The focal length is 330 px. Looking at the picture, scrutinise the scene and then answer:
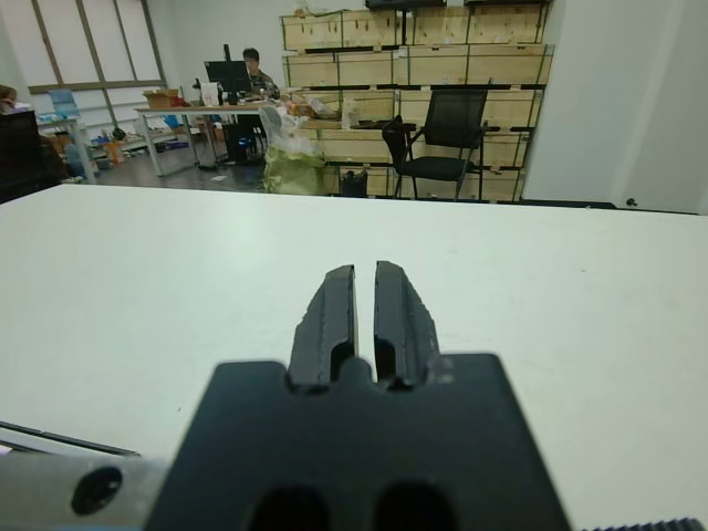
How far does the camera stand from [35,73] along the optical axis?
3.443 metres

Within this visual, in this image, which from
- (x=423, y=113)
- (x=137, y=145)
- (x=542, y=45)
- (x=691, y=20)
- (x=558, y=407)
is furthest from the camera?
(x=137, y=145)

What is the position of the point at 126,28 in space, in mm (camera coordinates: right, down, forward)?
(-3234, -3466, 4307)

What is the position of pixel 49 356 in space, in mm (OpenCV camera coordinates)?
(-266, 61, 270)

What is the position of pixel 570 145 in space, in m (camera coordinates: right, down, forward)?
(1.420, -0.961, 2.266)

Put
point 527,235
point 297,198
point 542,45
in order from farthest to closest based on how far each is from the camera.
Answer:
point 542,45
point 297,198
point 527,235

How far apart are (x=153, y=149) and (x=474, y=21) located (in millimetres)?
3419

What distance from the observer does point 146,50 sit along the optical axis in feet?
15.073

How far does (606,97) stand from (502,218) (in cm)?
230.0

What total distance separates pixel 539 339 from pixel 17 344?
0.461 m

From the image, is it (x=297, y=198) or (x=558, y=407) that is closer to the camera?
(x=558, y=407)

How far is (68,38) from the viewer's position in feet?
12.115

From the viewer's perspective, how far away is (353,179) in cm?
259.8

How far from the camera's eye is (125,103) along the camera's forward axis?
14.606 feet

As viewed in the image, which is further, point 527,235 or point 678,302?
point 527,235

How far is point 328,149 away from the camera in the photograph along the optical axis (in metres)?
2.745

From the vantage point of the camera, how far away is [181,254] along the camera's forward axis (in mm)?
431

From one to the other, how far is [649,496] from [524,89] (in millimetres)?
2783

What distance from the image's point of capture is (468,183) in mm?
2607

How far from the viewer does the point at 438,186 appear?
2.608m

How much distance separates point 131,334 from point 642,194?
292.1 centimetres

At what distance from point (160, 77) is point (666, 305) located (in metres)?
6.371
